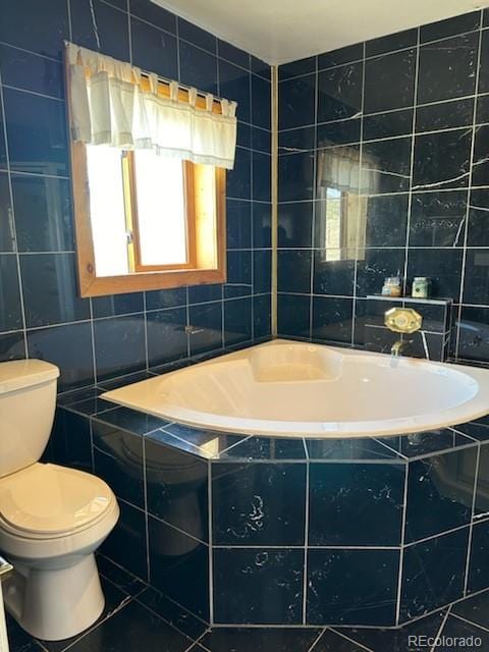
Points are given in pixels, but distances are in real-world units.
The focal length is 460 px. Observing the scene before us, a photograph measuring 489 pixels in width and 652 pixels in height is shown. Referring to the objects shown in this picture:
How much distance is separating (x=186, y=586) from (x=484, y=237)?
85.5 inches

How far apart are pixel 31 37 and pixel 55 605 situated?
6.89 ft

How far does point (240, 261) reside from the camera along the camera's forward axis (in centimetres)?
289

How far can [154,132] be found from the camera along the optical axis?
214 centimetres

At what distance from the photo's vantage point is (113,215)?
7.54 feet

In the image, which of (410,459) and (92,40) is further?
(92,40)

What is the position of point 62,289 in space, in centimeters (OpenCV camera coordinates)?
(-79, -16, 198)

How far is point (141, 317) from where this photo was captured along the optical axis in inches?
91.6

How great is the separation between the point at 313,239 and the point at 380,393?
3.58 feet

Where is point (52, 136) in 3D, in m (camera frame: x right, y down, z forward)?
(-0.79, -0.78, 1.88)

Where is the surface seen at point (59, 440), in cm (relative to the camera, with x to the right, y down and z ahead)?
(-79, 49, 195)

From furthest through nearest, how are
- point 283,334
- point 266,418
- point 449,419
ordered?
point 283,334
point 266,418
point 449,419

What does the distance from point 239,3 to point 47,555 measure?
8.02 feet

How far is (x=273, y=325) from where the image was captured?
129 inches

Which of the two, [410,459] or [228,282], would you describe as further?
[228,282]

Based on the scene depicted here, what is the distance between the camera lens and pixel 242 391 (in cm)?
250

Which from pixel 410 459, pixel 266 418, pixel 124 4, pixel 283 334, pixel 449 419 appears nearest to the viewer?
pixel 410 459

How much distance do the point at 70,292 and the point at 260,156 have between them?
5.22ft

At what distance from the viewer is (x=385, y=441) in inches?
61.7

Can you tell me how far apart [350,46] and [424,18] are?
0.43 m

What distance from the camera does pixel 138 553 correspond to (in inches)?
70.3

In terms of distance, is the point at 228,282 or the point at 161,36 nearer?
the point at 161,36

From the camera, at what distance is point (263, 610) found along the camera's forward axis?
1.56 meters
